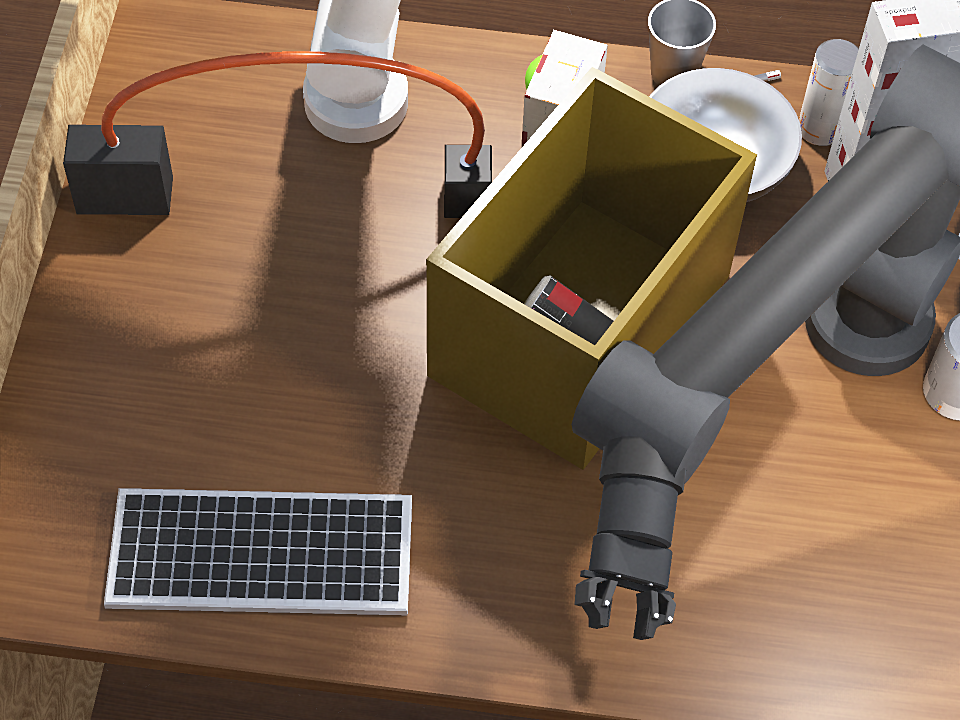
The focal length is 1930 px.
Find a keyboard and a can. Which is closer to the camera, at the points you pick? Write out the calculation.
Keyboard: pixel (260, 552), depth ≈ 194.2 cm
Can: pixel (827, 90), depth ≈ 216.3 cm
Depths: 194.2 < 216.3
Closer: keyboard
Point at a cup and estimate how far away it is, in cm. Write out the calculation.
Position in the image: (678, 37)
Edges: (649, 43), (710, 43)
Size in the image = 710 - 649 = 61 px
Actual size ≈ 7.0 cm
Depth = focal length · actual size / size in the image = 1930 · 7.0 / 61 = 221.5 cm
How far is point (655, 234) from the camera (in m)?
2.157
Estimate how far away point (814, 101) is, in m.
2.191
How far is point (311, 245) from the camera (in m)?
2.161
